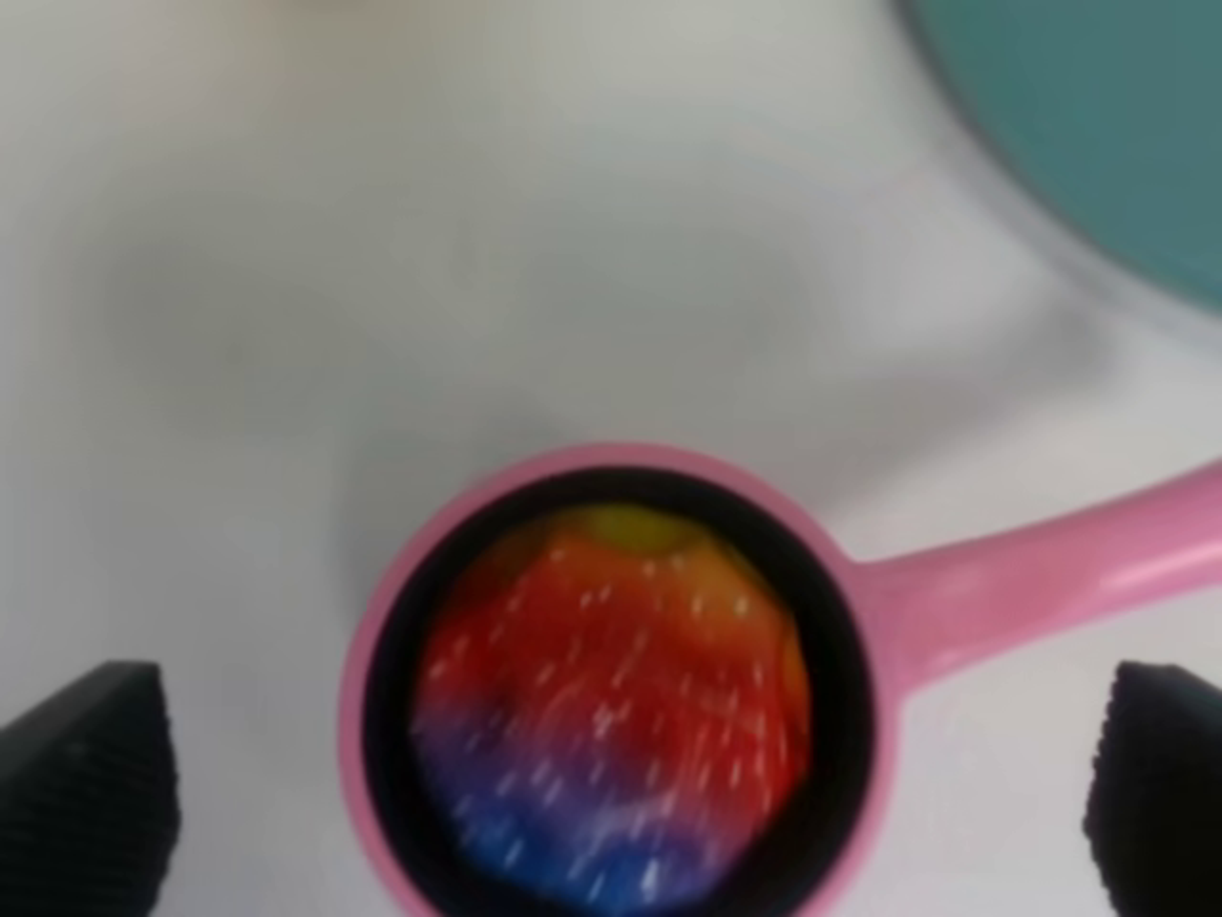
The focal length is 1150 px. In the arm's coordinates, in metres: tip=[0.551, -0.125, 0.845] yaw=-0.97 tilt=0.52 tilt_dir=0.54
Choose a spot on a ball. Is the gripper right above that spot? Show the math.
Ball: at (611, 709)
Going straight down, the gripper lands at: (628, 720)
Gap right in the image ≈ -0.002 m
Gap up in the image ≈ 0.002 m
Image right, in the arm's axes = (cos(yaw), sin(yaw)) = (cos(-0.97), sin(-0.97)) = (0.565, -0.825)
Image up, in the arm's axes = (-sin(yaw), cos(yaw)) = (0.825, 0.565)
Move = gap right · image right + gap up · image up = -0.002 · (0.565, -0.825) + 0.002 · (0.825, 0.565) = (0.001, 0.003) m
Goal = tip + move = (0.551, -0.125) + (0.001, 0.003) = (0.552, -0.122) m
Distance to move = √(0.001² + 0.003²) = 0.003 m
Lined up (within 0.02 m)? 0.003 < 0.02, so yes
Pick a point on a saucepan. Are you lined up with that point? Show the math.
Saucepan: at (1032, 595)
Going straight down, the gripper lands at: (628, 720)
Gap right in the image ≈ 0.059 m
Gap up in the image ≈ 0.018 m
Image right, in the arm's axes = (cos(yaw), sin(yaw)) = (cos(-0.97), sin(-0.97)) = (0.565, -0.825)
Image up, in the arm's axes = (-sin(yaw), cos(yaw)) = (0.825, 0.565)
Move = gap right · image right + gap up · image up = 0.059 · (0.565, -0.825) + 0.018 · (0.825, 0.565) = (0.048, -0.039) m
Goal = tip + move = (0.551, -0.125) + (0.048, -0.039) = (0.599, -0.164) m
Distance to move = √(0.048² + (-0.039)²) = 0.062 m
Lined up (within 0.02 m)? 0.062 ≥ 0.02, so no
